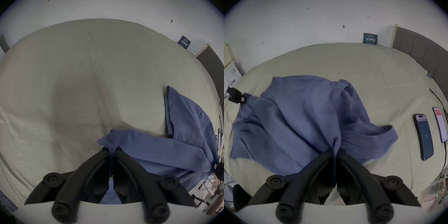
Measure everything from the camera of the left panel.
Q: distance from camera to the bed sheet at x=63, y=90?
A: 14.2 cm
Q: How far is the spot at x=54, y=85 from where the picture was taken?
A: 14.1 cm
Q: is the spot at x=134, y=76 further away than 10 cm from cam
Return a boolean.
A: True
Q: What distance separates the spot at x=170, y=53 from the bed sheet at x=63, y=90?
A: 49.9 cm
